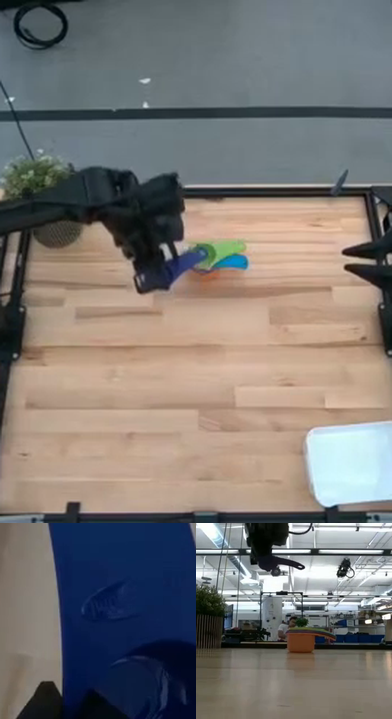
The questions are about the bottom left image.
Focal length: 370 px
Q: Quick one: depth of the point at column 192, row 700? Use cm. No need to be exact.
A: Looks like 12cm.
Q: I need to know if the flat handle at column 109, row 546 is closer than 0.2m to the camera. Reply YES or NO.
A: YES
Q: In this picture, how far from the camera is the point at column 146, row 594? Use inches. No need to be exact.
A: The depth is 4in.
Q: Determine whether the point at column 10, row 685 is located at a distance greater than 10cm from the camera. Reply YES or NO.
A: YES
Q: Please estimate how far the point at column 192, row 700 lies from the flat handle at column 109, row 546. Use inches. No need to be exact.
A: roughly 2in
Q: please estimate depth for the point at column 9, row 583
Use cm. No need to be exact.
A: Roughly 31cm.
